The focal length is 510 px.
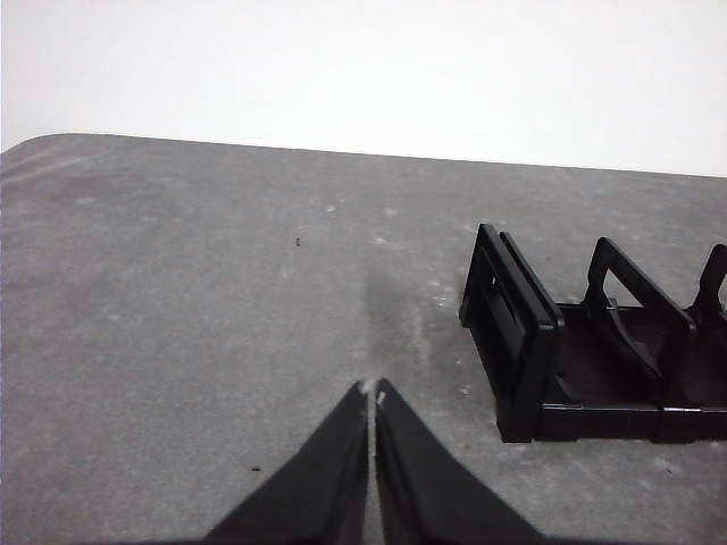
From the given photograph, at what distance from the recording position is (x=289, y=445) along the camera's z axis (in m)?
0.268

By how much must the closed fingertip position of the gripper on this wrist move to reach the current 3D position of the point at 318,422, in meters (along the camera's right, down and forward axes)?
(-0.030, 0.053, 0.160)

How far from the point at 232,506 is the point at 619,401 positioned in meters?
0.229

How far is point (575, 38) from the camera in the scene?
0.645 meters

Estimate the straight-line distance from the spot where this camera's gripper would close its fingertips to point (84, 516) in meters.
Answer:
0.179

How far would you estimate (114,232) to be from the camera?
454 millimetres

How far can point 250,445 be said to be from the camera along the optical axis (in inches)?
10.47

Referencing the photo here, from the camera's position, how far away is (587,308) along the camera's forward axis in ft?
1.219

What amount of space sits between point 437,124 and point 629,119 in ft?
0.851

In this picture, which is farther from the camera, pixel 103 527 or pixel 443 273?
pixel 443 273

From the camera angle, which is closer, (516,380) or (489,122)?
(516,380)

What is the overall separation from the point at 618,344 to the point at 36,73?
71.7 cm

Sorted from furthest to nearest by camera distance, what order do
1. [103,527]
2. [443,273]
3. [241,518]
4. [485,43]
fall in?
[485,43], [443,273], [103,527], [241,518]

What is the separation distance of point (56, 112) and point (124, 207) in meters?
0.279

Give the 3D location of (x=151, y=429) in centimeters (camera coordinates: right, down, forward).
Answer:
(-11.5, 8.2, 27.0)

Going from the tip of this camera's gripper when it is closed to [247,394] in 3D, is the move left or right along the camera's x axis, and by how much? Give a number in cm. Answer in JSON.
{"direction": "left", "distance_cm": 7.3}

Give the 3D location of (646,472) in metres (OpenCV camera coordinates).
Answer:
(0.145, 0.105, 0.273)

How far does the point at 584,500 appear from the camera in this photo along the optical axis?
0.839 ft

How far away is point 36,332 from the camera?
12.96 inches

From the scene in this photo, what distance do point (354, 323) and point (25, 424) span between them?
0.199 meters

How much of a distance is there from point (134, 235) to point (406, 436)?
1.387ft

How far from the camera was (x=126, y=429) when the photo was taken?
269 mm

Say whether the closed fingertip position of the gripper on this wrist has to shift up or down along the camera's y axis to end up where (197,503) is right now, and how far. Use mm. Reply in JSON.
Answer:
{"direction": "down", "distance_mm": 75}

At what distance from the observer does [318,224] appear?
1.658 ft

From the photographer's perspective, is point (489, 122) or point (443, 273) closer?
point (443, 273)

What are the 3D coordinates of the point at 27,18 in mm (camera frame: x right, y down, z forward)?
(-409, -303, 611)

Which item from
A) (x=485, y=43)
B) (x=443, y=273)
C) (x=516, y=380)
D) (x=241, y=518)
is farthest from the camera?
(x=485, y=43)
